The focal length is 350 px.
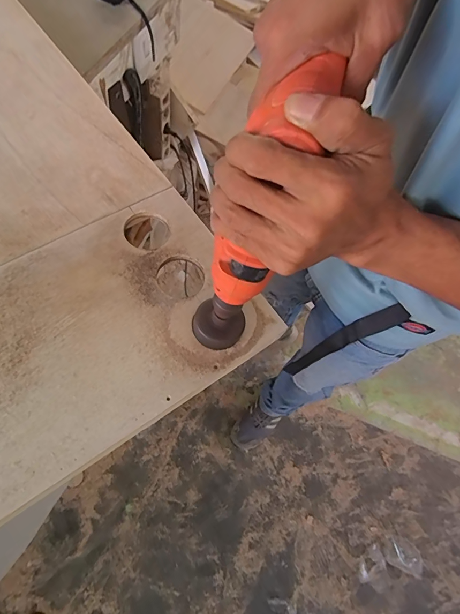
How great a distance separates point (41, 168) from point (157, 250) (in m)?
0.21

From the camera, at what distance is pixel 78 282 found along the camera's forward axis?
1.422ft

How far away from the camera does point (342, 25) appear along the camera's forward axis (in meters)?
0.23

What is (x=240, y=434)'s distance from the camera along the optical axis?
3.591 ft

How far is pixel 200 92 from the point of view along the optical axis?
1154mm

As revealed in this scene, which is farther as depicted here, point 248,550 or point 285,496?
point 285,496

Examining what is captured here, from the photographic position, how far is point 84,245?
0.46 m

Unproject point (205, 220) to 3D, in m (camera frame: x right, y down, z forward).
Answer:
(-0.113, -0.366, 1.548)

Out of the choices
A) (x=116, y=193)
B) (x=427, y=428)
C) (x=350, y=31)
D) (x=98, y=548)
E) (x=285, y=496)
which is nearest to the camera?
(x=350, y=31)

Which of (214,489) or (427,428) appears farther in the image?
(427,428)

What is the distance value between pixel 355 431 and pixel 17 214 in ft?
3.87

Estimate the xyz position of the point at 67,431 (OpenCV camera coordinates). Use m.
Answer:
(-0.175, 0.134, 0.353)

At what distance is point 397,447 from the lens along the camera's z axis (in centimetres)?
120.9

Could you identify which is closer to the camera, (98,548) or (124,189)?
(124,189)

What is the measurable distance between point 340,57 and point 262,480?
3.655ft

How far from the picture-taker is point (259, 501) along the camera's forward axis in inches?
41.77

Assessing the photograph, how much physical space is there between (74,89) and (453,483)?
1474 mm

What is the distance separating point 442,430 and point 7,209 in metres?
1.43

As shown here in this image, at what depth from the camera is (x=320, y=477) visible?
112.6 centimetres

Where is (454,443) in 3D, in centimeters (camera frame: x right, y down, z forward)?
(76.7, 47.7, 124.5)

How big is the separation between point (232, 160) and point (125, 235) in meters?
0.30

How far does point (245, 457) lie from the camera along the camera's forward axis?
1123mm

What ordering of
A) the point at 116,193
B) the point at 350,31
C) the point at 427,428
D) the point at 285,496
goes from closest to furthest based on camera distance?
the point at 350,31 < the point at 116,193 < the point at 285,496 < the point at 427,428
